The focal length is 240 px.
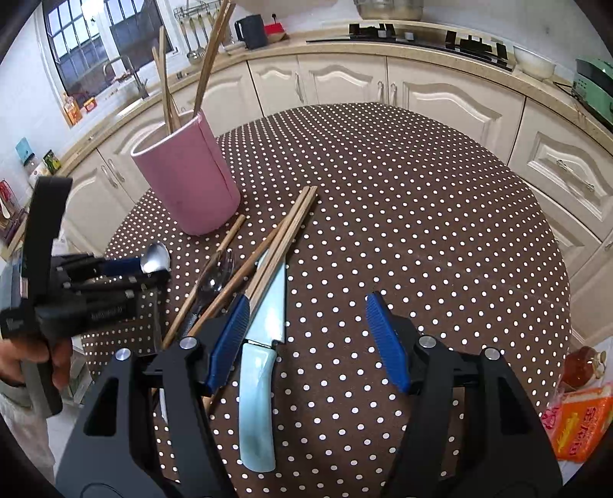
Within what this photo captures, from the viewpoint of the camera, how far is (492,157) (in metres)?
0.229

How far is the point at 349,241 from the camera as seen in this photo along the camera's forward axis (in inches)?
7.56

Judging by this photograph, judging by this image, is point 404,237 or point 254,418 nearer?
point 254,418

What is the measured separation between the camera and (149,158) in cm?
15.7

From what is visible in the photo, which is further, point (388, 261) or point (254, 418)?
point (388, 261)

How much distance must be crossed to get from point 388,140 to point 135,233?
36.1 cm

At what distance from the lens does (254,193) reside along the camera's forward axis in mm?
256

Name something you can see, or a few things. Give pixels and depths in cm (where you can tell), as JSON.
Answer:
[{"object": "round table", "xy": [422, 229], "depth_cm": 18.6}, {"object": "orange packet", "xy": [583, 421]}, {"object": "pale blue knife", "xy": [261, 383], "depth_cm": 12.5}, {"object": "chopsticks", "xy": [282, 234], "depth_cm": 19.2}]

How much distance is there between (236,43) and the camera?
1125mm

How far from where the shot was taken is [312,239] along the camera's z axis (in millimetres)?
200

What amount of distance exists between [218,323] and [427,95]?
70.3cm

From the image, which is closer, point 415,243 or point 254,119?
point 415,243

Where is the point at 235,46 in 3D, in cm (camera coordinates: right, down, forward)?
(-48.1, -125.6, 113.5)

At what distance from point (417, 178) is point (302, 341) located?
0.191 metres

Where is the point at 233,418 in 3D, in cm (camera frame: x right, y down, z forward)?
(-5.0, 12.2, 11.8)

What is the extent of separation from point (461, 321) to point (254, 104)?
1346 millimetres

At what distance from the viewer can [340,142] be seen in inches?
11.41

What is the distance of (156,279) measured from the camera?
184 mm
